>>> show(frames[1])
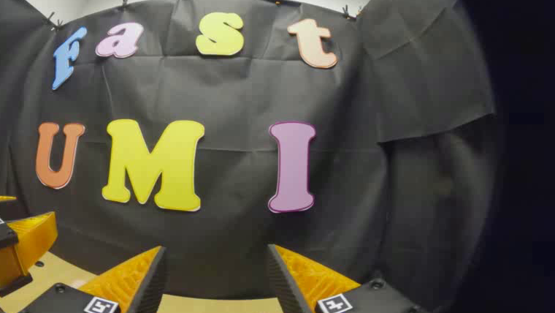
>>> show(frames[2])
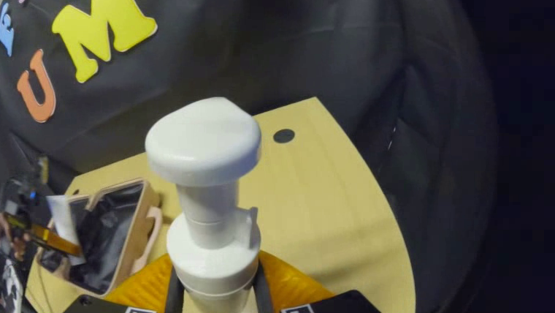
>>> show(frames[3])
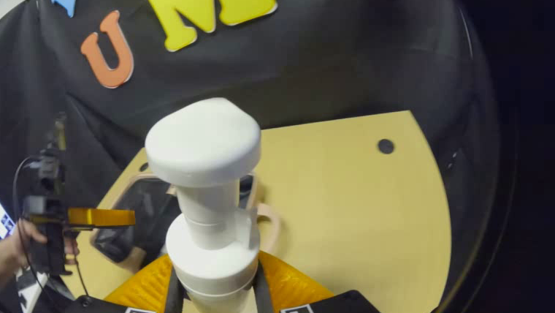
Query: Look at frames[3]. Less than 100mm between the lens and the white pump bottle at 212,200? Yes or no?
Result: Yes.
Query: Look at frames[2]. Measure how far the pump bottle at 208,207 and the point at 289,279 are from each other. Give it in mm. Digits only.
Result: 66
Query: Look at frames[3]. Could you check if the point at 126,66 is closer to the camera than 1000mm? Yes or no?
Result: Yes.
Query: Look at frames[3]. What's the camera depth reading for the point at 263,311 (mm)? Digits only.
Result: 86
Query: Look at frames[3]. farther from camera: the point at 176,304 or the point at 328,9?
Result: point at 328,9
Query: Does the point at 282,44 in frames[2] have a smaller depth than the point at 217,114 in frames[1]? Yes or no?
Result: Yes.
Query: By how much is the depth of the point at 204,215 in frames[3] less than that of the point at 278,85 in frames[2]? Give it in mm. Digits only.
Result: 632
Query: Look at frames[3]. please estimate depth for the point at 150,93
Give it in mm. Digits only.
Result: 707
